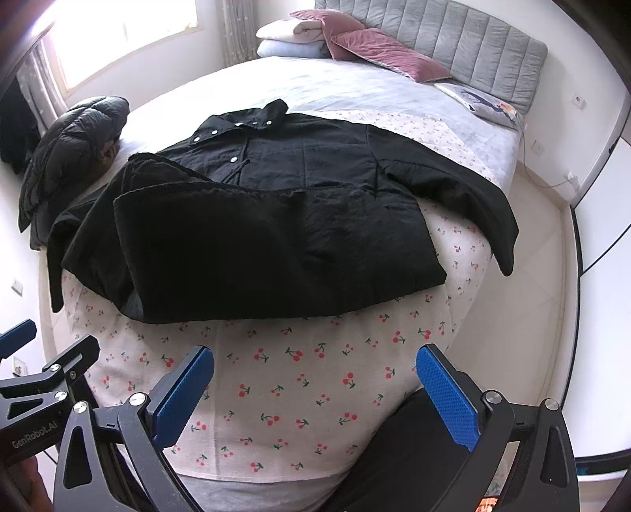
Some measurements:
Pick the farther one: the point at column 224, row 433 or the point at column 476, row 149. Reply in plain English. The point at column 476, row 149 sits farther back.
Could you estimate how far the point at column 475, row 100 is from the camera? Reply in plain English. The point at column 475, row 100 sits about 653 mm away.
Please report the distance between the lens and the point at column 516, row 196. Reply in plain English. The point at column 516, row 196 sits about 968 mm away.
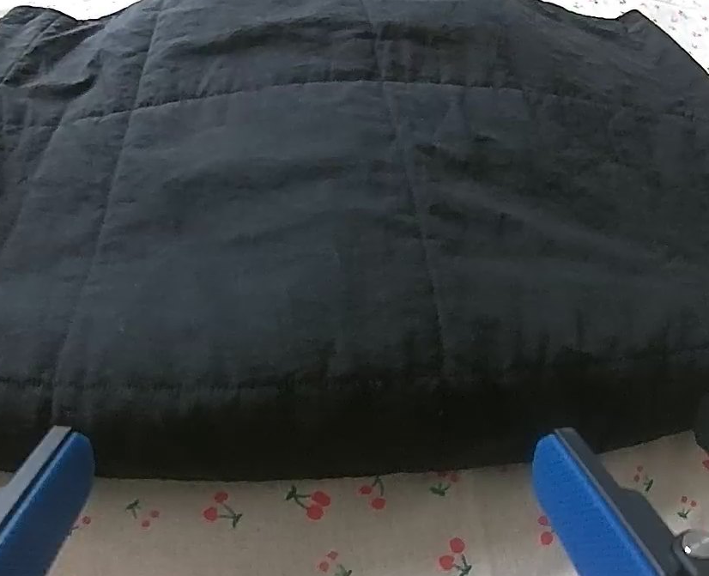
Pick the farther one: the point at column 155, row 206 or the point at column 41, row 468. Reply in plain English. The point at column 155, row 206 sits farther back.
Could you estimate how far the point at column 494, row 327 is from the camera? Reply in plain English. The point at column 494, row 327 sits about 183 mm away.
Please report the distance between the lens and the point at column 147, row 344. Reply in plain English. The point at column 147, row 344 sits about 170 mm away.
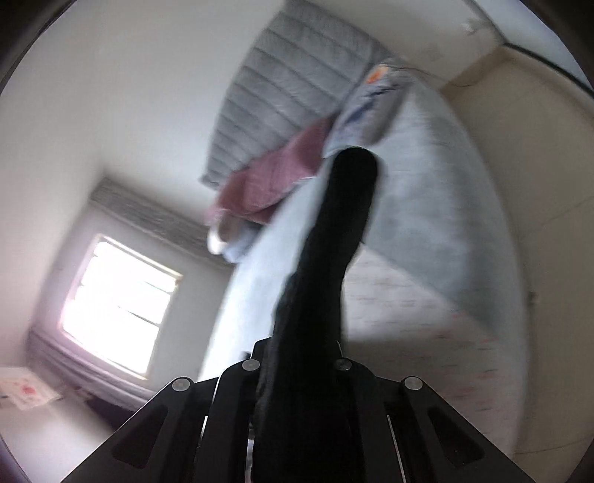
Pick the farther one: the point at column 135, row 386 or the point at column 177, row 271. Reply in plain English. The point at column 177, row 271 sits farther back.
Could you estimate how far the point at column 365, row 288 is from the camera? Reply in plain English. The point at column 365, row 288 sits about 348 mm away.
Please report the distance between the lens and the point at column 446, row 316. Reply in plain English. The point at column 446, row 316 sits about 202 mm away.
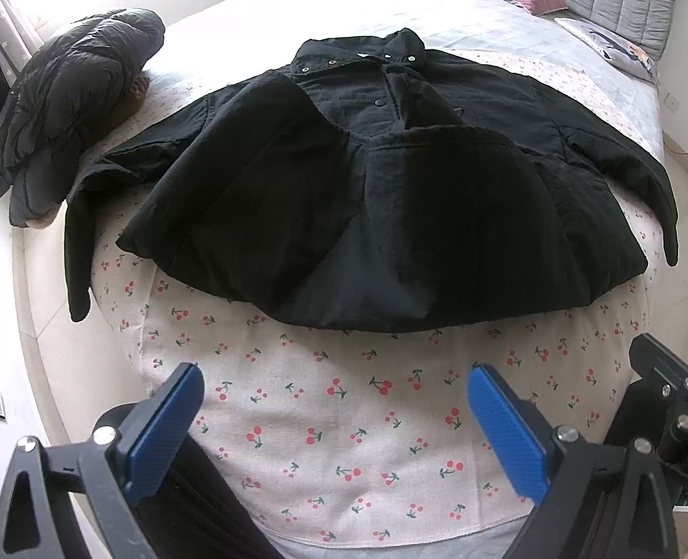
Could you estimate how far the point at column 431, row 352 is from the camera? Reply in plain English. The point at column 431, row 352 sits about 254 mm away.
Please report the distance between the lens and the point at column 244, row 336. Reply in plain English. The point at column 244, row 336 sits about 260 mm away.
